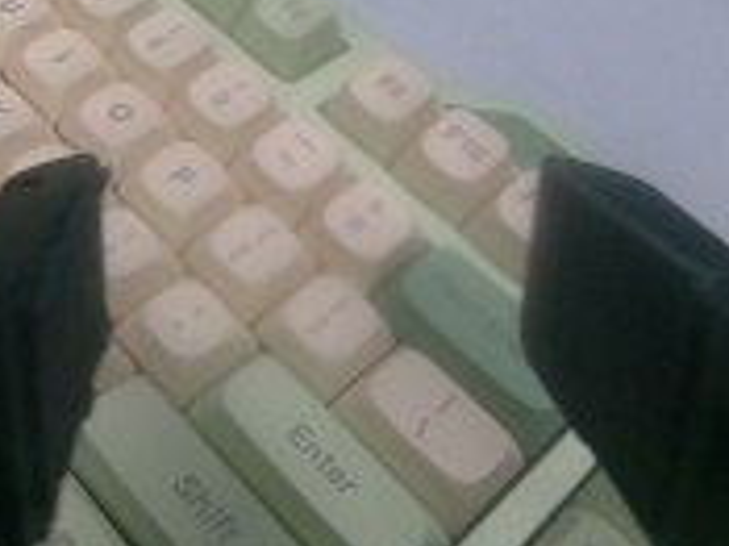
does pixel (106, 460) sit further than 7 cm away from the lens
Return JSON. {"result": true}
Give the depth of pixel (206, 177) relative to the camera. (Unit: centimetres) Return JSON. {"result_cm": 16.1}
Looking at this photo, what's the depth of pixel (664, 181) (centimetres)? Return JSON. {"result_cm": 24.7}
Range to pixel (322, 423) (centimetres)? Return JSON. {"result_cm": 14.0}
Say the depth of pixel (651, 502). (Unit: centimetres) Return JSON. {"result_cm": 8.6}
What's the distance to pixel (56, 193) from the camera position (centimetres)? Return JSON. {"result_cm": 8.5}
